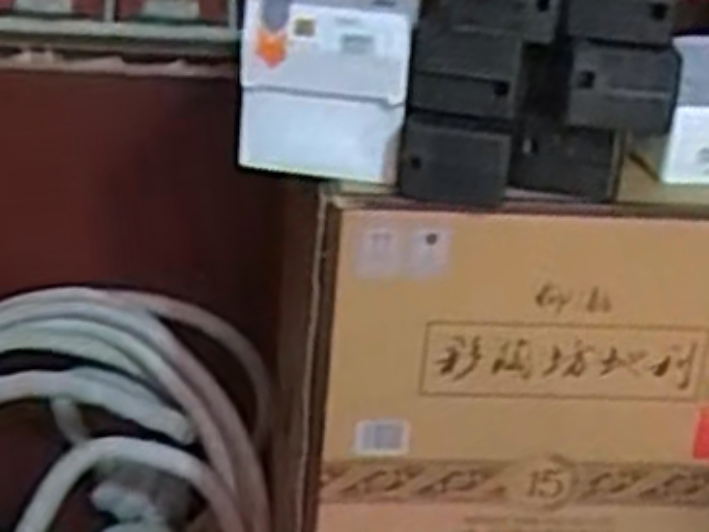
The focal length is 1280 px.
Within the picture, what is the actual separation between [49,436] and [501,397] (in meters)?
0.52

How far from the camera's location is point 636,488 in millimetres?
1041

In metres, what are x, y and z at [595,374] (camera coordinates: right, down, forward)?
(0.185, 0.083, 0.991)

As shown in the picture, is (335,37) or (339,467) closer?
(335,37)

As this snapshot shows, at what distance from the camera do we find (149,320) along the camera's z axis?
4.397 ft

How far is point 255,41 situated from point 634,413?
41.2 centimetres

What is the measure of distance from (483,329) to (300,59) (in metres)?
0.25

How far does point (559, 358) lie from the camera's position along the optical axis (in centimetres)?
98.1

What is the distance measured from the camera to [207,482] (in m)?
1.33

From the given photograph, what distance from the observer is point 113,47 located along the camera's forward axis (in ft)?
4.12

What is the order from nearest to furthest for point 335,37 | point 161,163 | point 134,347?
point 335,37, point 161,163, point 134,347

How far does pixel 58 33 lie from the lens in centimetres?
125.3

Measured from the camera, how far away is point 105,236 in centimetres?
126.4

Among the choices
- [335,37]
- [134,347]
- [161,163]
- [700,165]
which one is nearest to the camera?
[335,37]

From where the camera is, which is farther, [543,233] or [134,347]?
[134,347]

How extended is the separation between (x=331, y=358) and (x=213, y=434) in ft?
1.34

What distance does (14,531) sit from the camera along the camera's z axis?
1.28m

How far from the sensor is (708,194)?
0.94 meters

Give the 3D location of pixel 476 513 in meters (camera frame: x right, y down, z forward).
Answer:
(0.098, 0.199, 1.036)

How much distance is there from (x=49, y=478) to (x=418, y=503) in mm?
444

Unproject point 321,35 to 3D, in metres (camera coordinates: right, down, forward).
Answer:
(-0.023, -0.160, 0.888)

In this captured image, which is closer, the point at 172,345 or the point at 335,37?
the point at 335,37

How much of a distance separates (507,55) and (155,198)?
0.46 m
